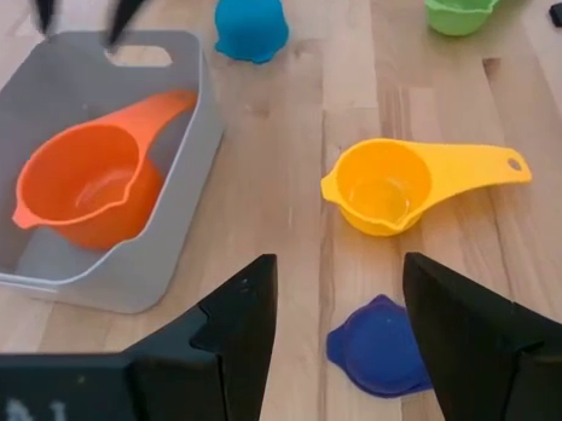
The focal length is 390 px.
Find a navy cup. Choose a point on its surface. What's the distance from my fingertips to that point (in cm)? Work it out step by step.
Where the fingertips would meet: at (340, 276), depth ≈ 11.0 cm
Navy cup: at (380, 347), depth ≈ 21.0 cm
Forward = object depth - fingertip depth = 21.0 - 11.0 = 10.0 cm
Right of the fingertips ≈ 3.1 cm
Down from the fingertips ≈ 5.6 cm
Distance = sqrt(forward^2 + right^2 + down^2) = sqrt(10.0^2 + 3.1^2 + 5.6^2) = 11.9 cm
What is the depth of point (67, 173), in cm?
28.5
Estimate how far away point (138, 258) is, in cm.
22.6
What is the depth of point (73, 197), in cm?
29.3
